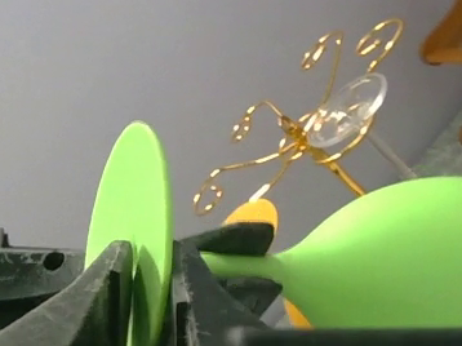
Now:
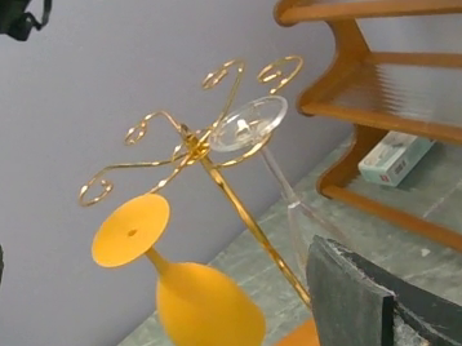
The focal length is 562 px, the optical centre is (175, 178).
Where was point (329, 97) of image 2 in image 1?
[458, 39]
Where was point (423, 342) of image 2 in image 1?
on the gripper
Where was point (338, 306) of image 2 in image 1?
on the gripper
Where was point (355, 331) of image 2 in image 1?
on the gripper
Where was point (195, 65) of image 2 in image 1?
[301, 34]
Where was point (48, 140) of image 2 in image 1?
hidden
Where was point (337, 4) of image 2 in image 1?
out of view
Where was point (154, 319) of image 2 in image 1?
hidden
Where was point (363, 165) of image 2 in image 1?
out of view
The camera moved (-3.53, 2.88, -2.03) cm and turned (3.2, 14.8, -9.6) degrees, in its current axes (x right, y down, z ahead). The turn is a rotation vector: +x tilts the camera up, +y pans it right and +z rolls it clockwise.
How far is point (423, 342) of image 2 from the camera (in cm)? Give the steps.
Match in image 1: it moves with the camera, so can't triangulate
Depth ≈ 8.0 cm
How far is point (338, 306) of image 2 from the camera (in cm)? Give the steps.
Match in image 1: it moves with the camera, so can't triangulate
Depth ≈ 12.0 cm
